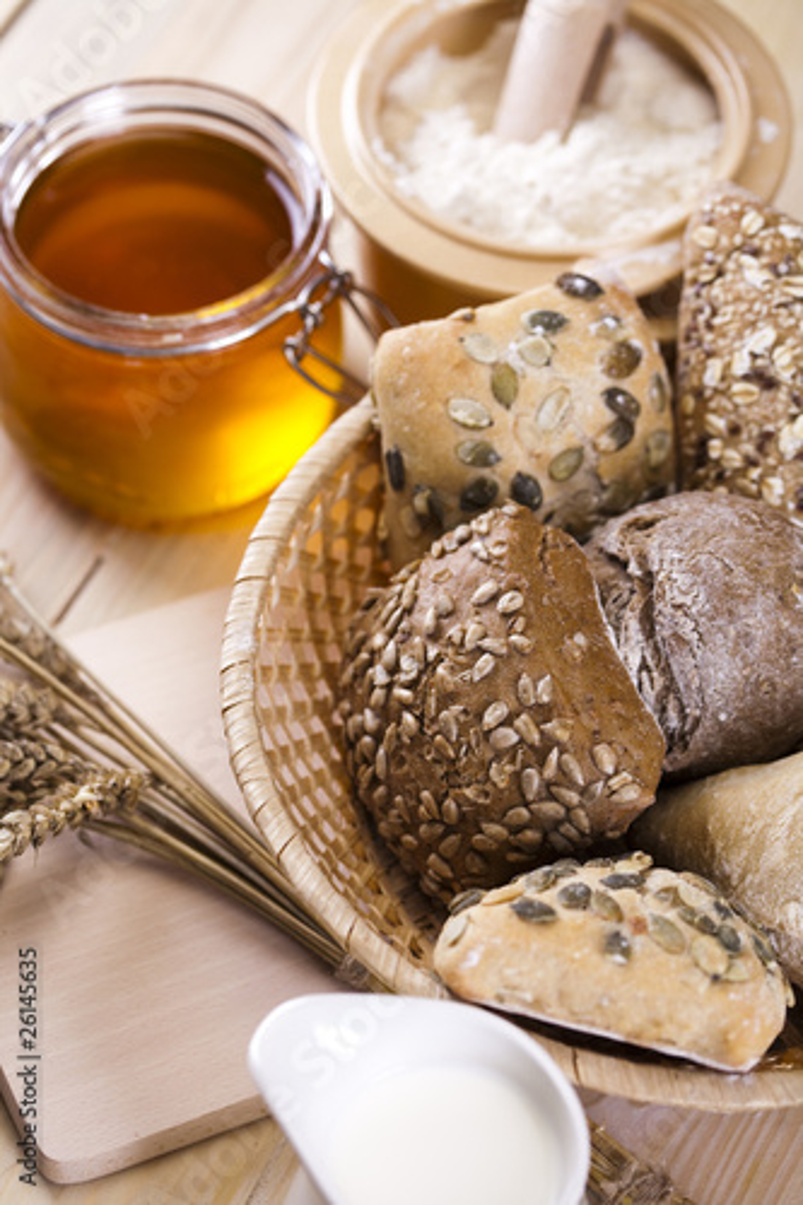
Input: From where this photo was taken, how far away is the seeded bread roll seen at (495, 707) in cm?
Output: 56.7 cm from the camera.
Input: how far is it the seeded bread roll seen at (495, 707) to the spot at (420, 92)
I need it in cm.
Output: Just about 26.3 cm.
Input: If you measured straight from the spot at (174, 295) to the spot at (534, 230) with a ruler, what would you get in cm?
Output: approx 11.7 cm
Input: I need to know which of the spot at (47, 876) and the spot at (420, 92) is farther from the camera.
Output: That's the spot at (420, 92).
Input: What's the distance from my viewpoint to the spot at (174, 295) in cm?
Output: Close to 69.0 cm.
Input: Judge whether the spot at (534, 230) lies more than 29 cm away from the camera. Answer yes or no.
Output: Yes.
